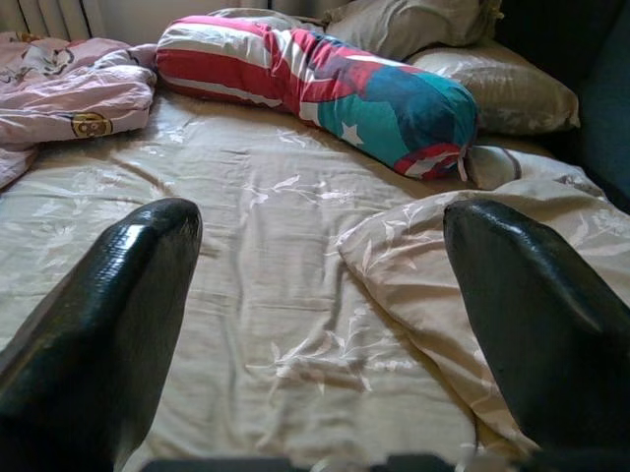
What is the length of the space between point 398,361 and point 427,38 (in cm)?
86.7

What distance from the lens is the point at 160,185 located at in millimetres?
735

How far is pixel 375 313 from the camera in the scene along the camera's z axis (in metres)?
0.541

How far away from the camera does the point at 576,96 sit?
3.033ft

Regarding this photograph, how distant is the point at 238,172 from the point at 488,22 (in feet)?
2.521

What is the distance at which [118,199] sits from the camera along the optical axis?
692 mm

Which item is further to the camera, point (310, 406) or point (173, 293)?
point (310, 406)

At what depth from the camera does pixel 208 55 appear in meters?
0.963

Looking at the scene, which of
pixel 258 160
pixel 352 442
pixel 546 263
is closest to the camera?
pixel 546 263

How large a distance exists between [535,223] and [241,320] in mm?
470

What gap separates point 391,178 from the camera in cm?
82.0

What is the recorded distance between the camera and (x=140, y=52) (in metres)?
0.999

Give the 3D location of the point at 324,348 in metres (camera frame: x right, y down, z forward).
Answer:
(0.013, 0.144, 0.486)

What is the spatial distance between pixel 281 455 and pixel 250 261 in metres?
0.289

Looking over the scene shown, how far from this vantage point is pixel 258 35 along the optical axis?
0.951 metres

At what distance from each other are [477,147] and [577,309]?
901 millimetres

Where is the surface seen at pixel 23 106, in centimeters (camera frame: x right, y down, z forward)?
(-55.9, -24.1, 75.7)

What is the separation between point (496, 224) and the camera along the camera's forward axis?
0.264ft

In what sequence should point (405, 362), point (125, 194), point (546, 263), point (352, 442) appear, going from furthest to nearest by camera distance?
1. point (125, 194)
2. point (405, 362)
3. point (352, 442)
4. point (546, 263)

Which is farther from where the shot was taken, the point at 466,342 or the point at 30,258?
the point at 30,258

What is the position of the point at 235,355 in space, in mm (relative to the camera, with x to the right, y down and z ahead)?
(-92, 147, 468)

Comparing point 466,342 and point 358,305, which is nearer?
point 466,342

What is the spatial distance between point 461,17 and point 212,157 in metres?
0.698
